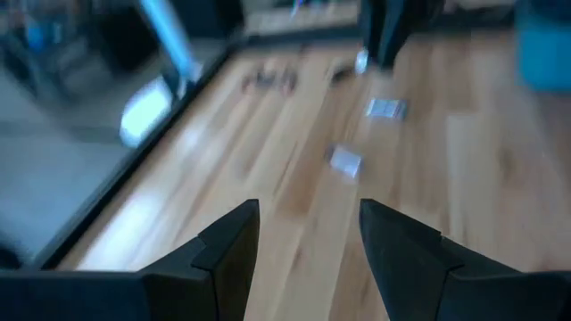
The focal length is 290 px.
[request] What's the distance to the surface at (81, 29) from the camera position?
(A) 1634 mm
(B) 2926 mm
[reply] (B) 2926 mm
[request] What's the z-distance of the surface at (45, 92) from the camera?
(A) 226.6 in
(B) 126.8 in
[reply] (B) 126.8 in
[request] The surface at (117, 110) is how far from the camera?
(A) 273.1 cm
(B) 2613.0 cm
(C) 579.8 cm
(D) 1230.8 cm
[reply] (A) 273.1 cm
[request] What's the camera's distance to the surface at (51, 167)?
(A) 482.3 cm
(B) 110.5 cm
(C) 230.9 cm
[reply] (C) 230.9 cm
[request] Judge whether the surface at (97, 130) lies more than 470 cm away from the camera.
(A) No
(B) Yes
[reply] (A) No
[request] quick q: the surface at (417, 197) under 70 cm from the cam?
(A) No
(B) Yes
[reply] (B) Yes
